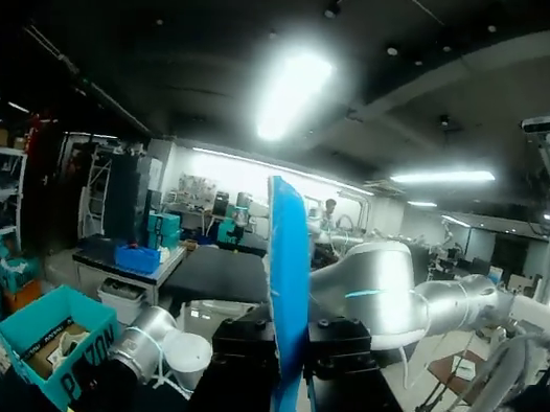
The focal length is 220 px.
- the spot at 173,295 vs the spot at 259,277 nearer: spot at 173,295
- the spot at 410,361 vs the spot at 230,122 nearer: spot at 410,361
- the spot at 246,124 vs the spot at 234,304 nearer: spot at 234,304
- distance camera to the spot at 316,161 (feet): 16.3
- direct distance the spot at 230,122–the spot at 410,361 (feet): 15.3
